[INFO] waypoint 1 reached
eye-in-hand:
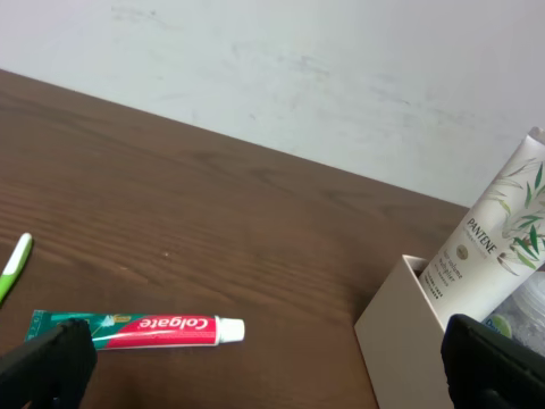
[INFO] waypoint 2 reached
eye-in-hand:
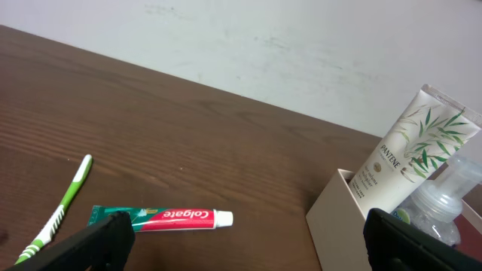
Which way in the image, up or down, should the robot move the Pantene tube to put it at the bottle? down
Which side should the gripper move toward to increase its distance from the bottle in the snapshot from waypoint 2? left
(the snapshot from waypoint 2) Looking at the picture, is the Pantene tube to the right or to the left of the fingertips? right
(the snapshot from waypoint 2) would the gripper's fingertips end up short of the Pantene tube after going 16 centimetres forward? no
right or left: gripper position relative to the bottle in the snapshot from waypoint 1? left
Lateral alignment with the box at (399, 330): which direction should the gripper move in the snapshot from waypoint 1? right
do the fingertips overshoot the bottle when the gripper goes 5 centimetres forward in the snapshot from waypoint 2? no
